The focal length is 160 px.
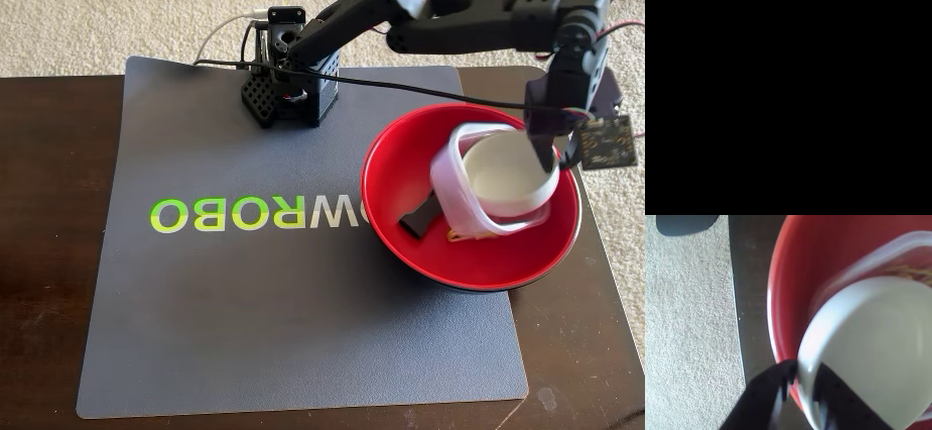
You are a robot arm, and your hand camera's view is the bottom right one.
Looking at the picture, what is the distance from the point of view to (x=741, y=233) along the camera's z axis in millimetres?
154
